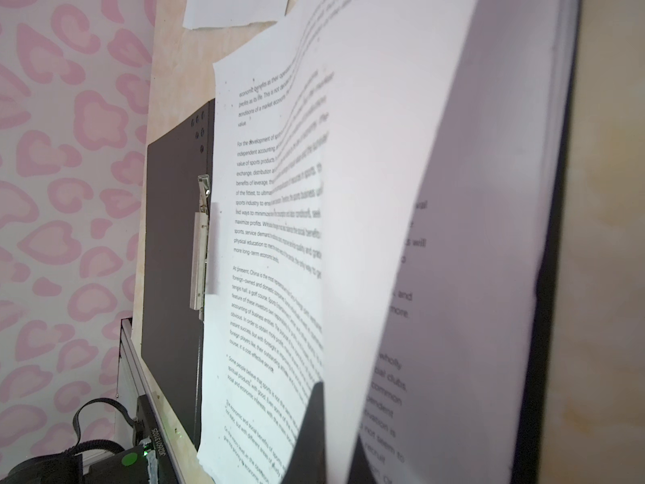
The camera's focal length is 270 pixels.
Point (x=538, y=251) has a depth from the camera of 3.0 in.
The range offset of point (x=152, y=320) beyond point (x=290, y=327) is 8.7 in.
From point (x=195, y=273) to point (x=538, y=251) it is 8.5 in.
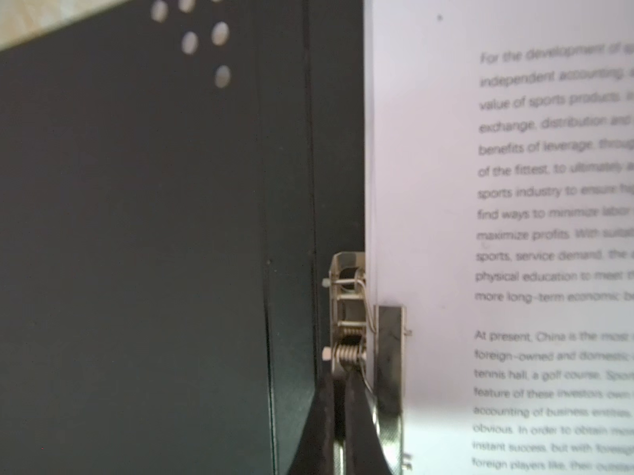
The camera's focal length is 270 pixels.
Point (x=267, y=162) has a depth from the camera of 5.1 in.
From point (x=132, y=221) to point (x=390, y=213) it is 5.7 in.
